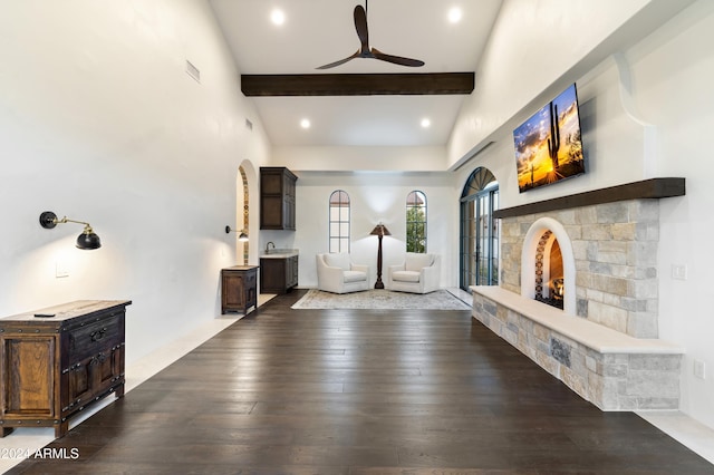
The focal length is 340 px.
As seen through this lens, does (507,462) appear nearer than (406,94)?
Yes

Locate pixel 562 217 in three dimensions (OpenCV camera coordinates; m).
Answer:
(2.26, -0.21, 3.77)

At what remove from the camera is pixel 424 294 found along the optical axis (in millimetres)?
7711

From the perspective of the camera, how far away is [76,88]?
2846mm

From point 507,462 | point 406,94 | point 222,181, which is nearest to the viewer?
point 507,462

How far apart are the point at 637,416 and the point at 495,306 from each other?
2169mm

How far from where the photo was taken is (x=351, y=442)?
2.20 meters

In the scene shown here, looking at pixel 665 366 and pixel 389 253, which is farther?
pixel 389 253

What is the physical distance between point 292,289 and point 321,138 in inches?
150

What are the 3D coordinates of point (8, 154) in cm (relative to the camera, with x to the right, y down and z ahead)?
(-236, -56, 232)

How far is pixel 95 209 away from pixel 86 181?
0.26 meters

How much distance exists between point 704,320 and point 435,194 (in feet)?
23.3

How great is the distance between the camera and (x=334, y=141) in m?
8.52

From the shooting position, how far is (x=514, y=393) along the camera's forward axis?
9.44 feet

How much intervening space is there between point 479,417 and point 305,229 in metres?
7.37

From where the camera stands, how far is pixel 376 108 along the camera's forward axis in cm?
739

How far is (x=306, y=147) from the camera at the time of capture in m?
8.70

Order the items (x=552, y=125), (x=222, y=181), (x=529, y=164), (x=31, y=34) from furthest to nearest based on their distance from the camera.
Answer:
(x=222, y=181) > (x=529, y=164) > (x=552, y=125) > (x=31, y=34)

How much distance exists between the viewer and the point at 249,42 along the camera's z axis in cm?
588

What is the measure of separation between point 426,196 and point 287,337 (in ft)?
19.9

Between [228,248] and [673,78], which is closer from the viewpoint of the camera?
[673,78]

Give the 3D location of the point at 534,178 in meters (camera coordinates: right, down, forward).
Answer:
(2.24, -0.74, 4.31)

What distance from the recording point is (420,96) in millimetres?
6996
